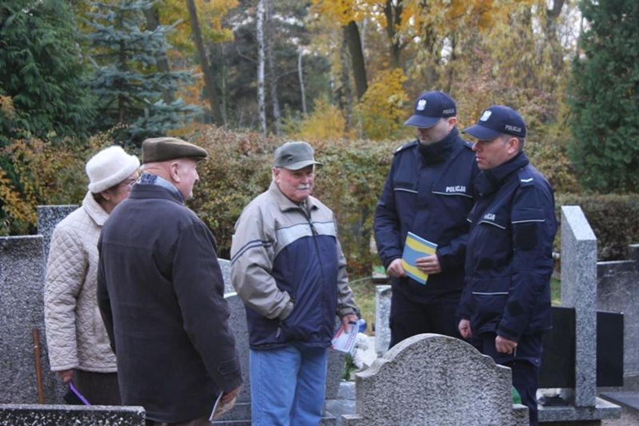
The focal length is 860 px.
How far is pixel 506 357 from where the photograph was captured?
4602 mm

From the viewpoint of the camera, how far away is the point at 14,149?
11.3m

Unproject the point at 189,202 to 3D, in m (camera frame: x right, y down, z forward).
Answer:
(-1.87, -0.15, 12.37)

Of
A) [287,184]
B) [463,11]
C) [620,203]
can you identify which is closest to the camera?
[287,184]

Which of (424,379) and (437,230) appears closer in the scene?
(424,379)

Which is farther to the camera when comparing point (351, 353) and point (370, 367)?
point (351, 353)

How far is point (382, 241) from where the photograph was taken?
5434 millimetres

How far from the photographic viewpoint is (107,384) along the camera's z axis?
4527mm

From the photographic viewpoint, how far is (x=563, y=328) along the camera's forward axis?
6.28 m

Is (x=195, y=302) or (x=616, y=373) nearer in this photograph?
(x=195, y=302)

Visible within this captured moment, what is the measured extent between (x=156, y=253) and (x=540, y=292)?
207 centimetres

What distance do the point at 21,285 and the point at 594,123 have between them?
11.6 metres

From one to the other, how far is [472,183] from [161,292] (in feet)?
7.47

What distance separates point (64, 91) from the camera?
44.3ft

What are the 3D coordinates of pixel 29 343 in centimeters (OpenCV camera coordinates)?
(-181, 82, 539)

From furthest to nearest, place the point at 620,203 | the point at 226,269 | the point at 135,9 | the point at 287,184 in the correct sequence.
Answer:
the point at 135,9, the point at 620,203, the point at 226,269, the point at 287,184

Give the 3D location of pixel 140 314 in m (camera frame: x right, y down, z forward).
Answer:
(-0.76, 0.43, 3.66)

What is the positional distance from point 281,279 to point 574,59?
473 inches

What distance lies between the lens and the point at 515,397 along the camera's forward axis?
13.6 feet

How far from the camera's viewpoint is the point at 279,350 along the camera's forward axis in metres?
4.66

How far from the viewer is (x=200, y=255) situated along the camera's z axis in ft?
11.7

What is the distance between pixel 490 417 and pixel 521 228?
1.08 meters

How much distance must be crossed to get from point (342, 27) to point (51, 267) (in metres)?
21.1
